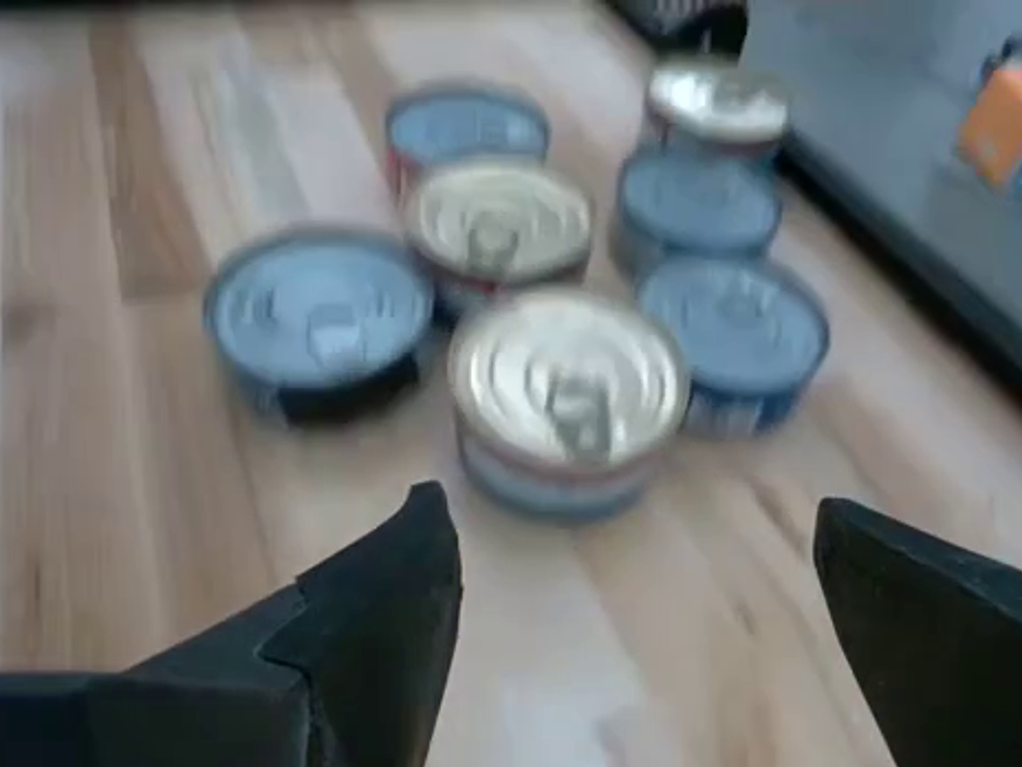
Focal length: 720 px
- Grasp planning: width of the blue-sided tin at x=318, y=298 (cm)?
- Just about 8.1 centimeters.
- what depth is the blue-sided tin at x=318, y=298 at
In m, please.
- Depth: 0.278 meters.
